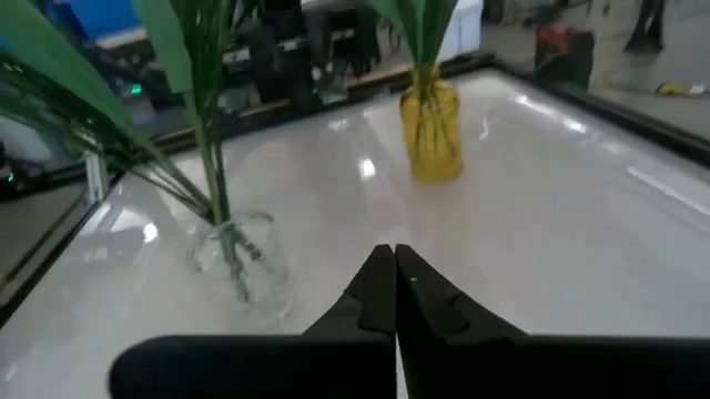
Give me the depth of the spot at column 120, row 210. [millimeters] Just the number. 527
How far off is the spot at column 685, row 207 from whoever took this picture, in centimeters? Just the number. 30.6
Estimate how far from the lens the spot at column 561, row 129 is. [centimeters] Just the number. 45.7
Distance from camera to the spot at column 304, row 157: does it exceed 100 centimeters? No.
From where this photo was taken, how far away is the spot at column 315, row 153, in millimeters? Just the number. 549
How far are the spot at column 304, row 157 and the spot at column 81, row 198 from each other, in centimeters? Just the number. 38.6
